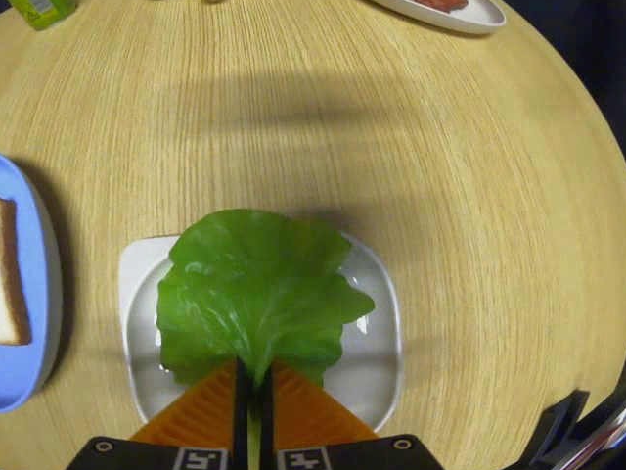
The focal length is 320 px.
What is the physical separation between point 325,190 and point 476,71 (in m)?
0.187

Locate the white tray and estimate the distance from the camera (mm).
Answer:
[380,359], 156 mm

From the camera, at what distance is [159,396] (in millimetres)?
139

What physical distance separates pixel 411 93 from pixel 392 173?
75 millimetres

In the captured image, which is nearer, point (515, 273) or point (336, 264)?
point (336, 264)

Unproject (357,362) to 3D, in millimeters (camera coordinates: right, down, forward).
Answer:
(25, 75, 154)

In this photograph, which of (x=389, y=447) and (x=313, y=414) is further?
(x=313, y=414)

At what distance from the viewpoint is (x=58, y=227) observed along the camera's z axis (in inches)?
6.19

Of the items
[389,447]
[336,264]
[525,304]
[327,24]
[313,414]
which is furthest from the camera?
[327,24]

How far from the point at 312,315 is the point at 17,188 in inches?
8.25

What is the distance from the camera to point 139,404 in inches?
5.40

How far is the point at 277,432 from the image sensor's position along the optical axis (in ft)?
0.272

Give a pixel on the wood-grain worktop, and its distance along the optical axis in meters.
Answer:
[257, 124], 0.183 meters

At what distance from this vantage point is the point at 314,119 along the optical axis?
0.186m

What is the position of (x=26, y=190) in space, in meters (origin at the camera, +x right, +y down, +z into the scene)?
(-0.161, -0.030, 0.127)

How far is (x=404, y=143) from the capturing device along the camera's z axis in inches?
7.44

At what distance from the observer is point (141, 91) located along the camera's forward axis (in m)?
0.181

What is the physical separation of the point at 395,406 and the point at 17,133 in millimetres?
357

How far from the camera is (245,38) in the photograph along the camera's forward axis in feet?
0.645
